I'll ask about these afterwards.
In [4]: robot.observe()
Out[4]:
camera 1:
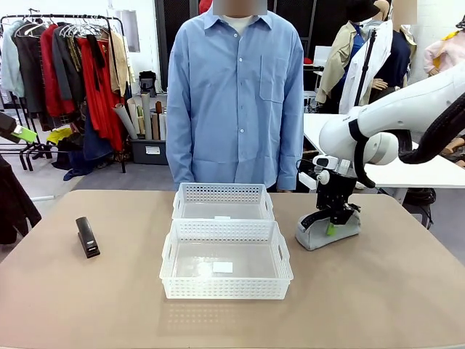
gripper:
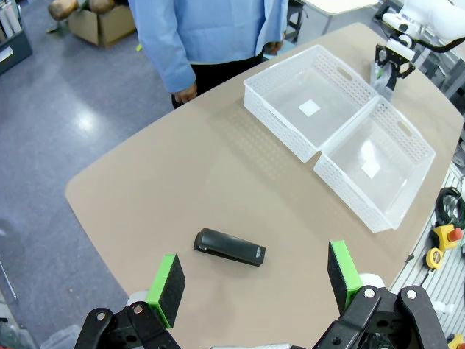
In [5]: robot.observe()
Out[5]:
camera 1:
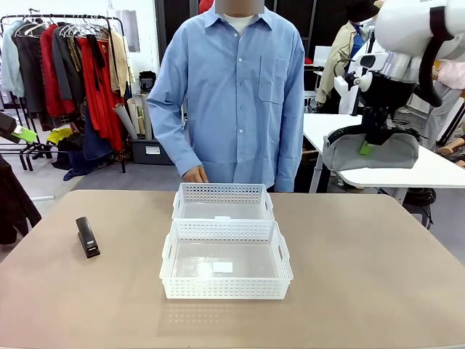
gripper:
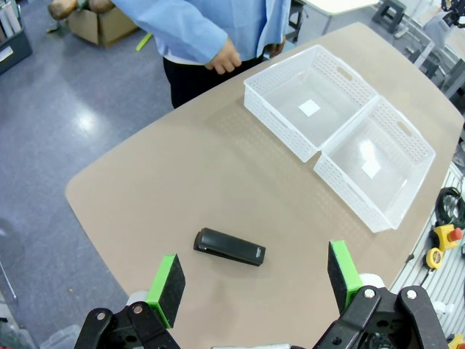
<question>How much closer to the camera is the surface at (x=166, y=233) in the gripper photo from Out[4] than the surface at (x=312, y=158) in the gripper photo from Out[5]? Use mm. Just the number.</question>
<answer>109</answer>
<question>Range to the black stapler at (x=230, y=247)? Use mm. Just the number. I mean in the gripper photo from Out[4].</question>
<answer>411</answer>
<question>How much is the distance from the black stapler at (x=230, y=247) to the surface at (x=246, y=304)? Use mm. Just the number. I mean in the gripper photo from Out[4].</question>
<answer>110</answer>
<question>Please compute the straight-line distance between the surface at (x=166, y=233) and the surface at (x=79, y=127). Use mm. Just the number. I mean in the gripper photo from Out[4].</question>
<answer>1478</answer>
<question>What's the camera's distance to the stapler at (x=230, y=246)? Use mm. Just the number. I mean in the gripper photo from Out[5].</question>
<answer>411</answer>
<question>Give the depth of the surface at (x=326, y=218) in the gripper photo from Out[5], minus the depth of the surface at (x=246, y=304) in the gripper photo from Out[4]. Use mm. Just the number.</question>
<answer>88</answer>
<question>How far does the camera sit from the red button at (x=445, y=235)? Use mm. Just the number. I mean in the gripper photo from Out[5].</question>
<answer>616</answer>
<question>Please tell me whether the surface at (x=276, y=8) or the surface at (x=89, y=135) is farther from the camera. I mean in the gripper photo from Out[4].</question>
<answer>surface at (x=89, y=135)</answer>
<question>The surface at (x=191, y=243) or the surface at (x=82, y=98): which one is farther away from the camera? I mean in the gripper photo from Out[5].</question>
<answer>surface at (x=82, y=98)</answer>
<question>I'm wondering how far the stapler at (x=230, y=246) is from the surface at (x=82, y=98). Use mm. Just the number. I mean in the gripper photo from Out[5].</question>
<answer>1779</answer>
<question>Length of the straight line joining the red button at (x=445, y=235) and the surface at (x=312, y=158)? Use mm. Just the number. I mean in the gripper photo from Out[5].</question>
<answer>527</answer>
